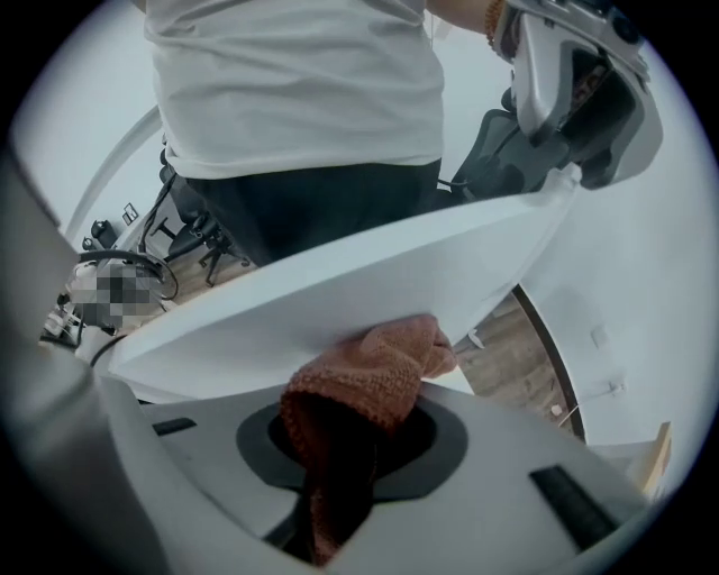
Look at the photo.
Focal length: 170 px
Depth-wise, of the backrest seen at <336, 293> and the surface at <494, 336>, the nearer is the backrest seen at <336, 293>.
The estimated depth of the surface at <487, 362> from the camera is 0.702 metres.
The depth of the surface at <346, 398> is 0.049 metres.
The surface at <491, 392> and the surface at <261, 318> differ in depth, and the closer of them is the surface at <261, 318>.
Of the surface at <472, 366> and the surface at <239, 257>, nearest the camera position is the surface at <472, 366>.
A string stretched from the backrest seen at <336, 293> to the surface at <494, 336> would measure 1.052 metres.
